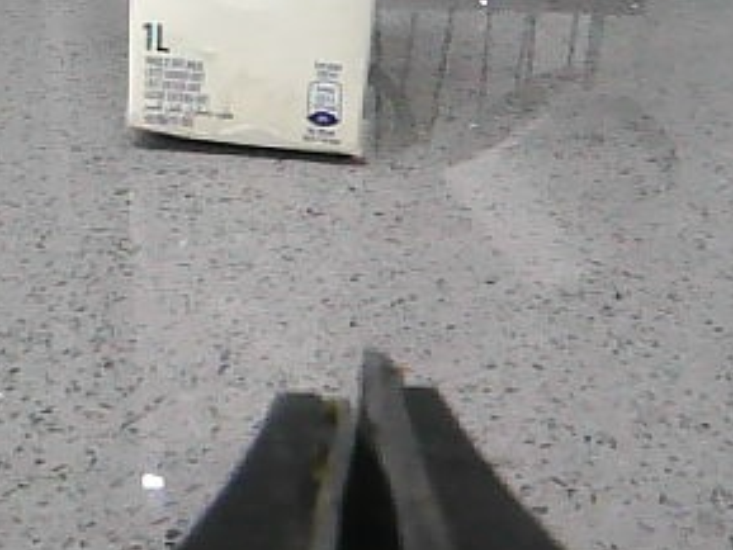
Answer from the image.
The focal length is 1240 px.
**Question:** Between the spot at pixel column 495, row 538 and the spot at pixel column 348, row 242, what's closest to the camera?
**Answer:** The spot at pixel column 495, row 538.

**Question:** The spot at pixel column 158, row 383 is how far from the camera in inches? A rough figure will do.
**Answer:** Roughly 11 in.

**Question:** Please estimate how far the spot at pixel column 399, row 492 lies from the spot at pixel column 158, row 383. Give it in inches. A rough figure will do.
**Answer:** Roughly 7 in.

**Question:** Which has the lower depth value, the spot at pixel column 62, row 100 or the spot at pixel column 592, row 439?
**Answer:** The spot at pixel column 592, row 439.

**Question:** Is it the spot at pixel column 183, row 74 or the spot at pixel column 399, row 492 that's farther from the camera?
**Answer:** The spot at pixel column 183, row 74.

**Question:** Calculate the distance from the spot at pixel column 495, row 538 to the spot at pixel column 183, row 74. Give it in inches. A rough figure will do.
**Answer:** Roughly 12 in.

